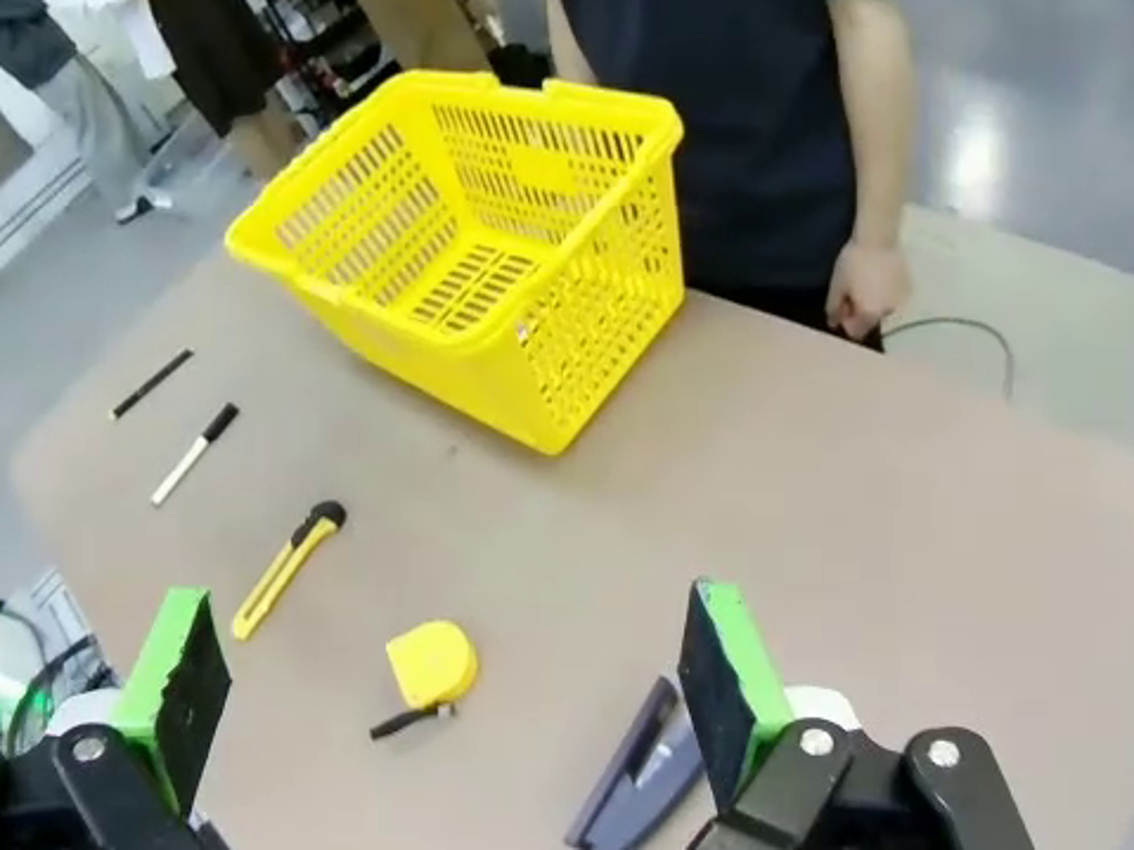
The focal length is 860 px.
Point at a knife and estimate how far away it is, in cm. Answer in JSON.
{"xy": [290, 569], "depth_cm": 71.0}
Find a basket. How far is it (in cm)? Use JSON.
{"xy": [585, 356], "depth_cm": 63.8}
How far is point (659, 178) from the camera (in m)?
0.61
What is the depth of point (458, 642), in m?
0.58
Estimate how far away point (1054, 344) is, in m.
1.46
